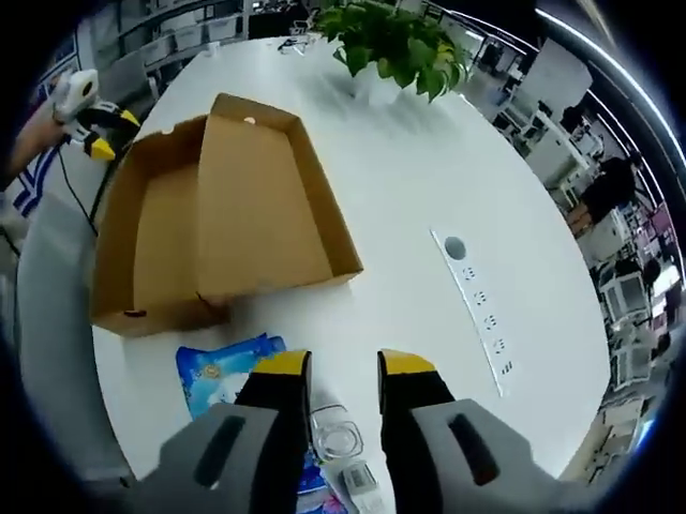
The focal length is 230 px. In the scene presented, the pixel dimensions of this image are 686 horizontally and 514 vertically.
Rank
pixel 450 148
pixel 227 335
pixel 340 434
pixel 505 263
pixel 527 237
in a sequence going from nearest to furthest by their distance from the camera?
pixel 340 434 → pixel 227 335 → pixel 505 263 → pixel 527 237 → pixel 450 148

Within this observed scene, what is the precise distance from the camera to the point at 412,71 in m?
0.355

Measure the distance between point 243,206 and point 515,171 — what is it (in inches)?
27.82

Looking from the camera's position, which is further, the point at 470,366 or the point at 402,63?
the point at 402,63

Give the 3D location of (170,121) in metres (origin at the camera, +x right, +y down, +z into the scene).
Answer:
(-0.449, -0.342, 0.381)

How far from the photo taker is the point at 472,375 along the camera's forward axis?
0.236 metres

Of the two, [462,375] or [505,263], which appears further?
[505,263]

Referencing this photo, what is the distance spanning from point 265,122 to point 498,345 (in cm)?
52.0

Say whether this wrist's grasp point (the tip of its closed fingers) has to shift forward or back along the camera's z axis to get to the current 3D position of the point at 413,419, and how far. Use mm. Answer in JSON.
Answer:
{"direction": "back", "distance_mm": 74}

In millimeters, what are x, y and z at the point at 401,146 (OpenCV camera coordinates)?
(120, -222, 421)

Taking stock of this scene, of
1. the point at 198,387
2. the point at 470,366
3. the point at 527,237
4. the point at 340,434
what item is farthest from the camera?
the point at 527,237

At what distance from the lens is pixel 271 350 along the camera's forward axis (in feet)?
0.622

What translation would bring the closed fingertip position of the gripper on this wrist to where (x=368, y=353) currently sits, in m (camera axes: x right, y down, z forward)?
(0.016, 0.059, 0.109)

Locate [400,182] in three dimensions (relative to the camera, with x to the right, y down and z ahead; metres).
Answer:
(0.097, -0.121, 0.367)

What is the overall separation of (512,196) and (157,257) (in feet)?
2.378

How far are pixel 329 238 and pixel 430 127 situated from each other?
1.475ft

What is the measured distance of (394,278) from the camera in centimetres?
28.4

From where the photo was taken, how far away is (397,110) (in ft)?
1.649

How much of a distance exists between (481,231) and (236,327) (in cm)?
41.0

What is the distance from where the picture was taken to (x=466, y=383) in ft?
0.755

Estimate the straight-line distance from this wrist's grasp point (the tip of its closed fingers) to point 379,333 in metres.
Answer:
0.132

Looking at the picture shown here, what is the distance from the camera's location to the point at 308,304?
252 millimetres

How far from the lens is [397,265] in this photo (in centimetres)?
29.4

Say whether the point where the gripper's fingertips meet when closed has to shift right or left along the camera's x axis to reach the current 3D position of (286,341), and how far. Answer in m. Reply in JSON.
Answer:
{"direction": "left", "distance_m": 0.074}

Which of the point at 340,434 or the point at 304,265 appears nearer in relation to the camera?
the point at 340,434

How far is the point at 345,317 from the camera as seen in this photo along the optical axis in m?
0.252

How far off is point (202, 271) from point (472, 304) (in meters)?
0.333
